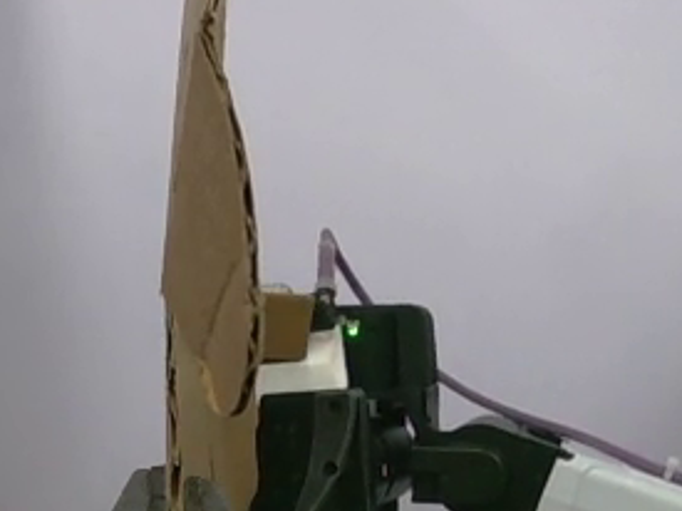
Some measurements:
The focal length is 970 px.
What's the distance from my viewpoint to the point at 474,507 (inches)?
Roughly 21.9 inches.
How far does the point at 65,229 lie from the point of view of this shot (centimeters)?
Roughly 88.7 centimeters.
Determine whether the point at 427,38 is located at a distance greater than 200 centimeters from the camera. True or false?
False.
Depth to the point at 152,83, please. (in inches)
Roughly 35.3 inches.
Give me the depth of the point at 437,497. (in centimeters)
Roughly 55.5 centimeters.
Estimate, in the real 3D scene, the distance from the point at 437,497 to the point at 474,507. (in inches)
Roughly 0.8 inches.
